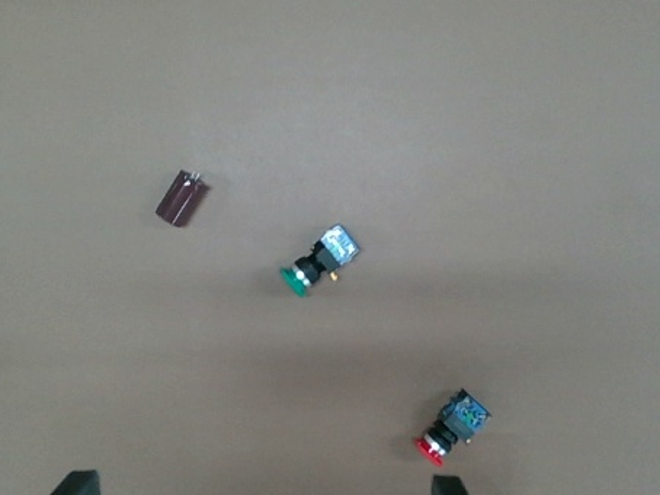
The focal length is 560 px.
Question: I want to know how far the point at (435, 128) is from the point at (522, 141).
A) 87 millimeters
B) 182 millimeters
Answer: A)

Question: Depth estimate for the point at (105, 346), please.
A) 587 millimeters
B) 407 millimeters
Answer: A)

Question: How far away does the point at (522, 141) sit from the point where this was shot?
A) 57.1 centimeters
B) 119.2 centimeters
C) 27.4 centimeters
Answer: A)

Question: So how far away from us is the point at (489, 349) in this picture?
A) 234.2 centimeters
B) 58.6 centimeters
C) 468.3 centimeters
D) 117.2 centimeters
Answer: B)

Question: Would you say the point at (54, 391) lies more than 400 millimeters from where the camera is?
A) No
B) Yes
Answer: B)

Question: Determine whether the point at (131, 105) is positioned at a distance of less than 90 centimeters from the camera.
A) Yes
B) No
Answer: A)

